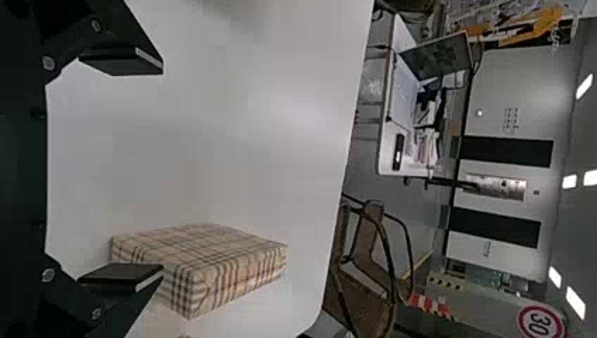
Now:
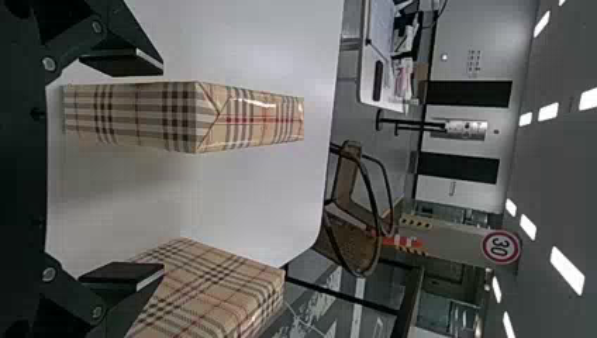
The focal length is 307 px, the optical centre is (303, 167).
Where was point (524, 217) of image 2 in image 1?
[571, 291]
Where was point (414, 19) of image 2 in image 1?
[437, 95]
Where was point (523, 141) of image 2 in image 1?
[567, 205]
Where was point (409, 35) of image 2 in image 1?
[431, 110]
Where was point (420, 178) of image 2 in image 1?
[451, 234]
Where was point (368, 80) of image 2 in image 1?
[387, 152]
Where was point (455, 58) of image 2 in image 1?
[491, 115]
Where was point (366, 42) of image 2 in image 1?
[387, 119]
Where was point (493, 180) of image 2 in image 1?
[534, 245]
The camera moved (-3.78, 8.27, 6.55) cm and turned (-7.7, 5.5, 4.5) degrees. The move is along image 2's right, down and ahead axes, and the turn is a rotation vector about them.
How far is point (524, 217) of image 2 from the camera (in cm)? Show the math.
In image 1: (571, 291)
Lens distortion: small
With the camera's turn undone = (571, 291) rotated by (7.7, -5.5, -4.5) degrees = (521, 221)
Disparity in y = 221 - 217 = 4 px, too small to triangulate
Depth by eye ≈ 653.5 cm
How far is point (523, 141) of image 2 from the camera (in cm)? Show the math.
In image 1: (567, 205)
Lens distortion: small
With the camera's turn undone = (567, 205) rotated by (7.7, -5.5, -4.5) degrees = (519, 144)
Disparity in x = 519 - 523 = -4 px, too small to triangulate
Depth by eye ≈ 768.9 cm
